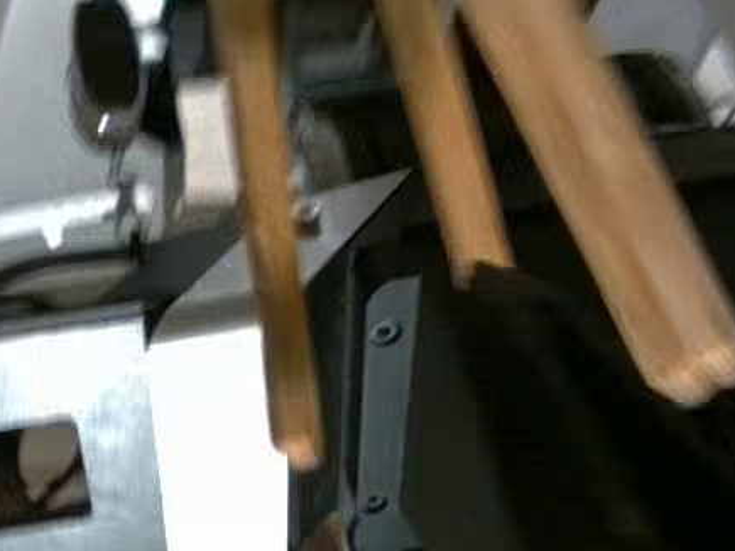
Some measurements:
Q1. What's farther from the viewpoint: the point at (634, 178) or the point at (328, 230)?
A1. The point at (328, 230)

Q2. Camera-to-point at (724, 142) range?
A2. 45.3 centimetres

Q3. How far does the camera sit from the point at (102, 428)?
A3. 39.5 centimetres

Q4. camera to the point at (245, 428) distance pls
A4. 40.9 centimetres

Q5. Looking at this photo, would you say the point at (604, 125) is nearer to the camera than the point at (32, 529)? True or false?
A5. True

